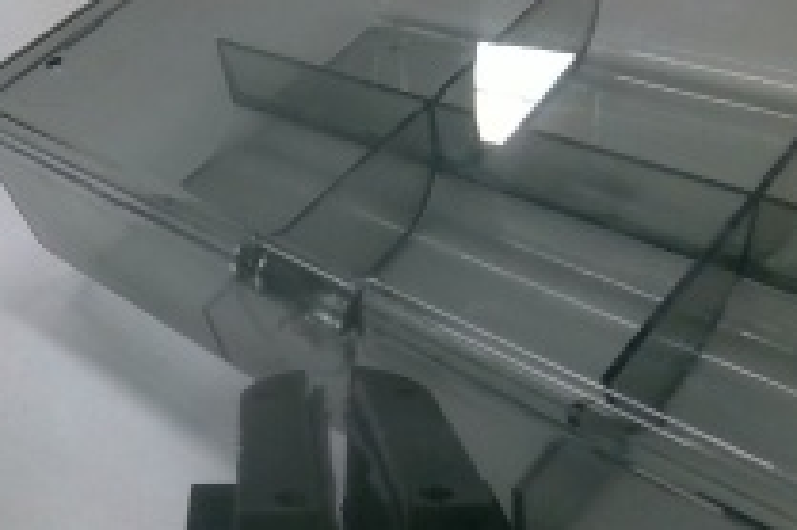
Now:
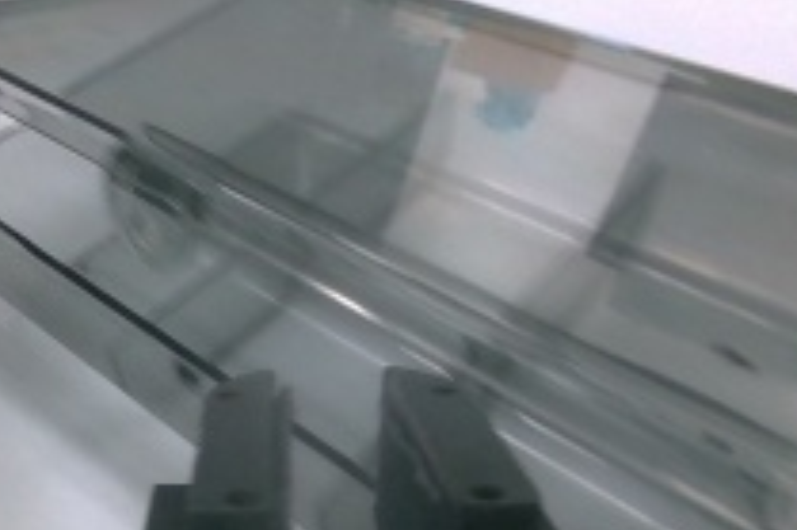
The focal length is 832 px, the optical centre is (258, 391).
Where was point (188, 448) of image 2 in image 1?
hidden
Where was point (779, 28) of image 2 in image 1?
out of view
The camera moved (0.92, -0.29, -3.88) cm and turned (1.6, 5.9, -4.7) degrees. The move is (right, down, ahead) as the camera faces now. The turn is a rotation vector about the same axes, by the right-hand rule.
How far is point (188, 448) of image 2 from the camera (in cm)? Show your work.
In image 1: hidden, so can't triangulate
Estimated depth ≈ 18.6 cm
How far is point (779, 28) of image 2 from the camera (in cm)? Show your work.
In image 1: out of view, so can't triangulate
Estimated depth ≈ 26.9 cm
